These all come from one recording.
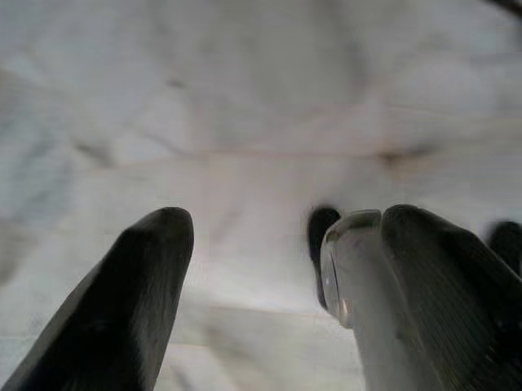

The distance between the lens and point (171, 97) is 0.75 m.
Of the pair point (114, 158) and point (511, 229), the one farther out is point (114, 158).
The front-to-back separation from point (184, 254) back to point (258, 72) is 0.64 m.
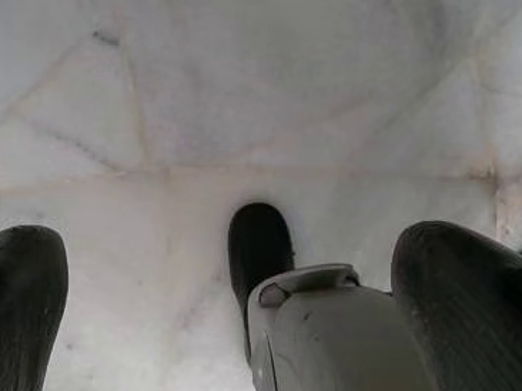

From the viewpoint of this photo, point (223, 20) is 0.66 m away.
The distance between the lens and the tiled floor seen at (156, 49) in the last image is 0.65 m.
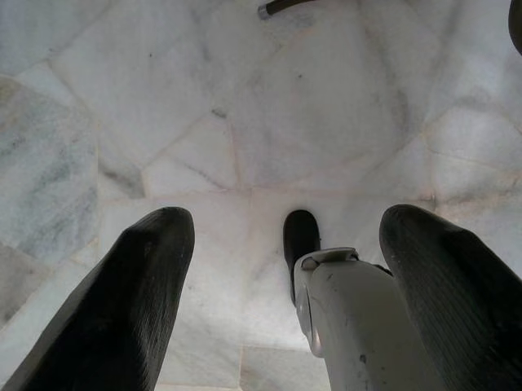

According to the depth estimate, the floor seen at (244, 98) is 0.67 m from the camera.
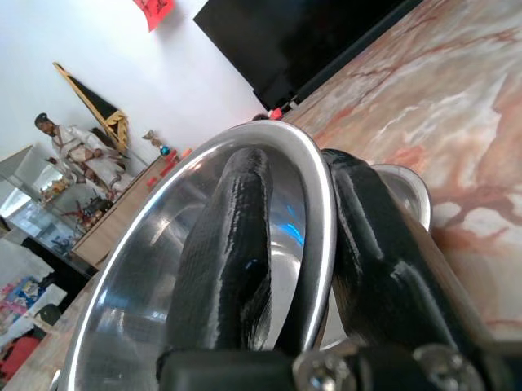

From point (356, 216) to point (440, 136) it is 0.27 m.
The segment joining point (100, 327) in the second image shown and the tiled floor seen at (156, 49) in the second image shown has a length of 0.33 m.
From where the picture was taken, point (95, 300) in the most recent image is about 0.14 m away.
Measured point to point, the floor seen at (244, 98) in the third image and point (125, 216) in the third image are 0.35 m apart.
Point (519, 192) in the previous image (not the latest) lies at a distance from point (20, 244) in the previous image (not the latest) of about 1.04 m.
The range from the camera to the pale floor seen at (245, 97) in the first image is 0.73 m.
